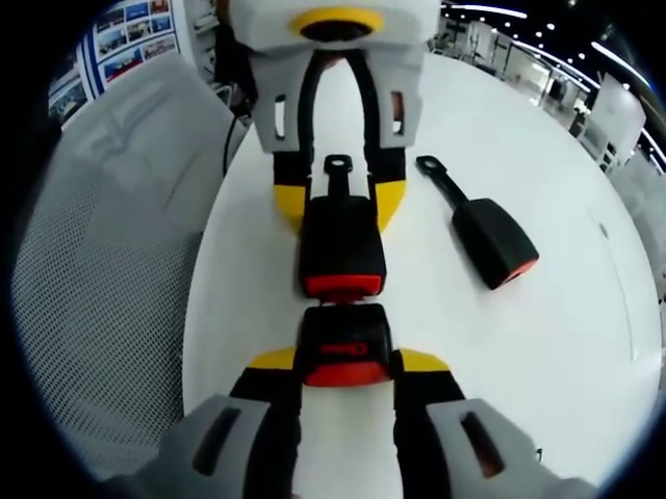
* **greater camera distance (the spot at pixel (336, 369), the spot at pixel (230, 207)):** The spot at pixel (230, 207)
* **the spot at pixel (368, 236) vs the spot at pixel (272, 77) depth delta:** 51 millimeters
* **camera-to-spot at pixel (502, 234) distance:** 132 millimeters
* **the spot at pixel (310, 137) distance to camera:** 118 millimeters
* **the spot at pixel (170, 337) depth estimate:** 137 millimeters
* **the spot at pixel (272, 77) / the spot at pixel (310, 137) distance:** 45 millimeters
